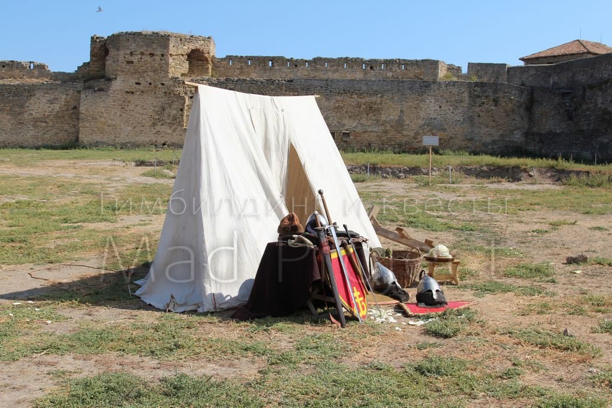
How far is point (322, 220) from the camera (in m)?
6.06
